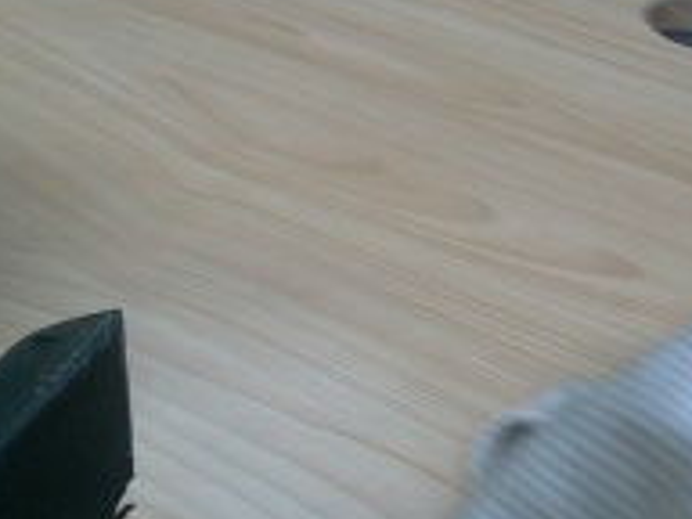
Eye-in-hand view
pixel (12, 279) depth (cm) = 23.4
camera-nearest of pixel (373, 120) and pixel (52, 517) = pixel (52, 517)
closer to viewer pixel (675, 160) vs pixel (621, 16) = pixel (675, 160)
3D distance between pixel (675, 160) and pixel (182, 257) (cm) = 17.4
